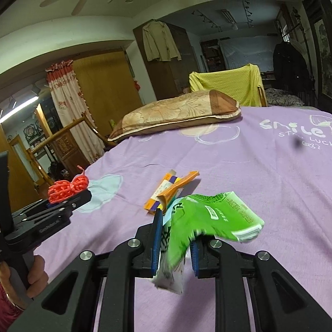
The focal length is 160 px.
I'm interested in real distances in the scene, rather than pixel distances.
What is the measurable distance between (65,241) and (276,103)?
265.6 cm

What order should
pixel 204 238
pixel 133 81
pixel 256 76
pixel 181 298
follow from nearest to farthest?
pixel 204 238 → pixel 181 298 → pixel 256 76 → pixel 133 81

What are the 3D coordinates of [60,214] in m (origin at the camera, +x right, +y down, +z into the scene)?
(-0.112, 0.049, 0.133)

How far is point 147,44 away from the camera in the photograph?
1836 millimetres

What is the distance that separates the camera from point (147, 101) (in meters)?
2.572

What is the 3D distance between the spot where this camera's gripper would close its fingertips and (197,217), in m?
0.037

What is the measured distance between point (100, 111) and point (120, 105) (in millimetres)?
382

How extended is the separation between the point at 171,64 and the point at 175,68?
127 millimetres

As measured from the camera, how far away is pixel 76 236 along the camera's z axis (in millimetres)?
275

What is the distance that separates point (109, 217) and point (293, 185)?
0.362 metres

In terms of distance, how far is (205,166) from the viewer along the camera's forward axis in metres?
0.345

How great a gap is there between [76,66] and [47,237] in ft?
7.364

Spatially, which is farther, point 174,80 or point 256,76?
point 174,80

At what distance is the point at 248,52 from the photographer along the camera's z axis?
3188mm

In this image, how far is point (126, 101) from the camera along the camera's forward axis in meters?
2.316

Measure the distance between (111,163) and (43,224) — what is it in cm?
43.5

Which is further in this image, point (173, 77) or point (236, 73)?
point (173, 77)

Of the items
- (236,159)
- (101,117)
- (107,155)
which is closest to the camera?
(236,159)

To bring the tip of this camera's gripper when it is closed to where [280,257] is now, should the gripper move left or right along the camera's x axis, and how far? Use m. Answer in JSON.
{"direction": "right", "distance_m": 0.132}

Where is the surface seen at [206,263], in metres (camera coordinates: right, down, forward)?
(0.019, 0.047, 0.063)

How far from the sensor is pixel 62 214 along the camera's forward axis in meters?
0.135

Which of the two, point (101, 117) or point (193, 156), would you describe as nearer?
point (193, 156)

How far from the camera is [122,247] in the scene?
72 mm

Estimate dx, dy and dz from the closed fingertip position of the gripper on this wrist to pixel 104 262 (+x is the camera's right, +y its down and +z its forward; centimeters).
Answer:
(-4.0, 0.5, -6.2)

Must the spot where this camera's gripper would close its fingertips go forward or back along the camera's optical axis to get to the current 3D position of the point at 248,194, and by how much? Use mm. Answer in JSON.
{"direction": "forward", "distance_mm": 108}

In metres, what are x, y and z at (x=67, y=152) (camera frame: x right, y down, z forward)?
(-0.724, -0.107, 0.989)

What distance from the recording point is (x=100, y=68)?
72.05 inches
